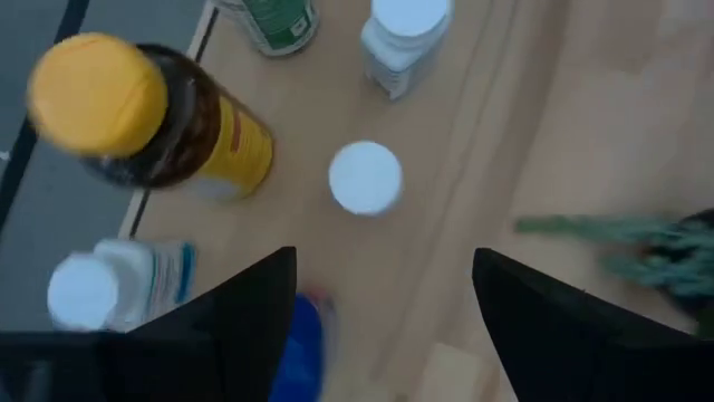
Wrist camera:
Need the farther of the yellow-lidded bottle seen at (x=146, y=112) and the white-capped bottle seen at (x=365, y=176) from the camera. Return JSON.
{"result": "white-capped bottle"}
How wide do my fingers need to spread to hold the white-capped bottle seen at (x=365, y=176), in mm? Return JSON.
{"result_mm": 38}
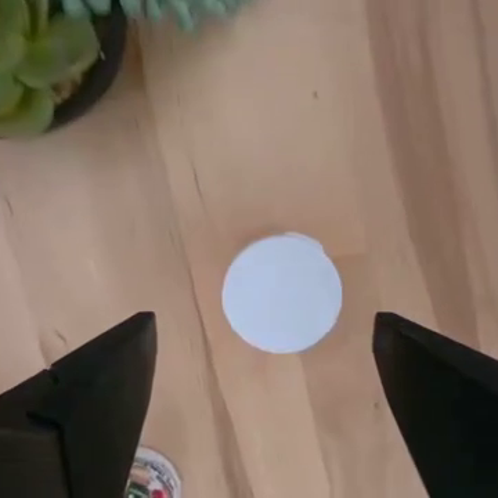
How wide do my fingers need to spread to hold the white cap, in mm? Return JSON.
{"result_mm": 45}
